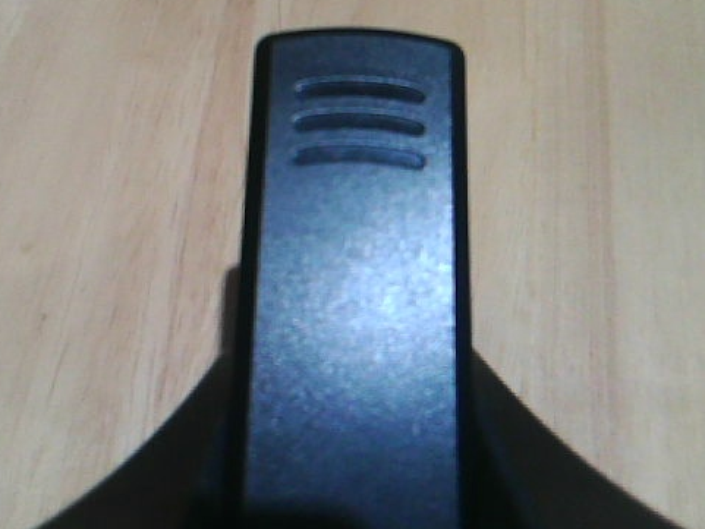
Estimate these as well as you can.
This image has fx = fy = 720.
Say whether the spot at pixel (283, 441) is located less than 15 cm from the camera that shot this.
yes
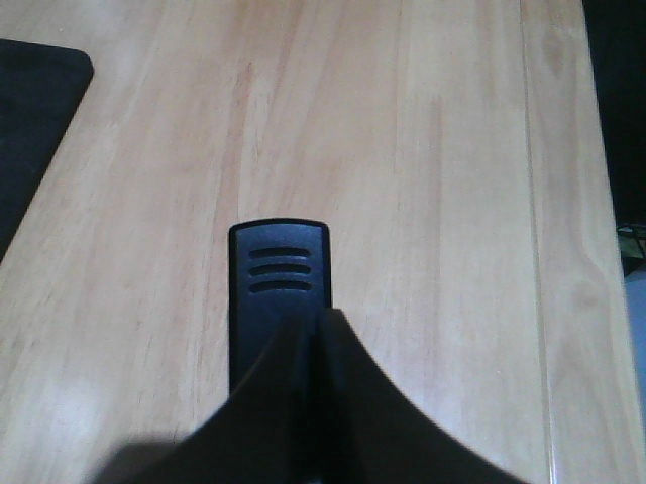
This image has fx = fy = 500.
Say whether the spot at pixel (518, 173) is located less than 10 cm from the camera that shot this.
no
